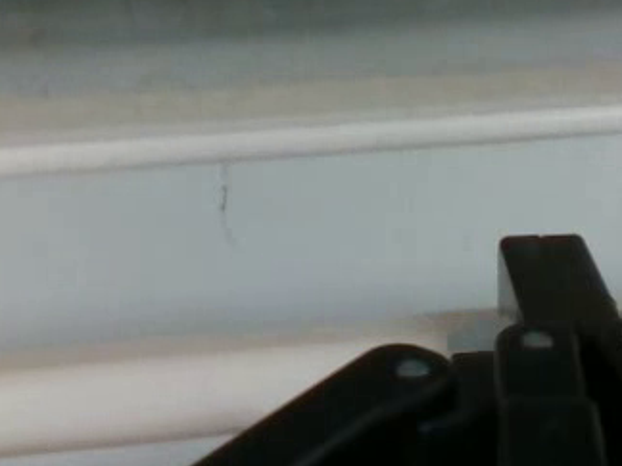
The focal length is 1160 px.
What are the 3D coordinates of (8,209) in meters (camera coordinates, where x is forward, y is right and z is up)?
(0.432, -0.111, 0.009)

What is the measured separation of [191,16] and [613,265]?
18.3 cm

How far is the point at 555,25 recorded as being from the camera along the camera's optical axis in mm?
430

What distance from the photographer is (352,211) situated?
42.8 centimetres

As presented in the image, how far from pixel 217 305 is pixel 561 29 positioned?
0.164 metres

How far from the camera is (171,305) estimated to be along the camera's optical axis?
0.405m

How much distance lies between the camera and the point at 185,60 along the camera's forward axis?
0.431 meters

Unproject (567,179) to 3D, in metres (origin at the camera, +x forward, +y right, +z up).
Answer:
(0.435, 0.097, 0.020)

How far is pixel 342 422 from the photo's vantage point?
13.1cm

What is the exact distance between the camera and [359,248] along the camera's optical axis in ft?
1.371

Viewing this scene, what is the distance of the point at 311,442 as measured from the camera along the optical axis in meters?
0.128

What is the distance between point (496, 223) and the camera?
1.390ft

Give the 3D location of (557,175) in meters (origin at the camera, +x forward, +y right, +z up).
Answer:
(0.436, 0.093, 0.022)

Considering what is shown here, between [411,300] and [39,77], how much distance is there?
15.8 cm

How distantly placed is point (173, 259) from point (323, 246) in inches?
2.11

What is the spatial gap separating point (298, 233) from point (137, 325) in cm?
6.7

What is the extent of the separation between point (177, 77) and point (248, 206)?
5.4cm

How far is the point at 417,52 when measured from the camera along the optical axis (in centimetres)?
42.8
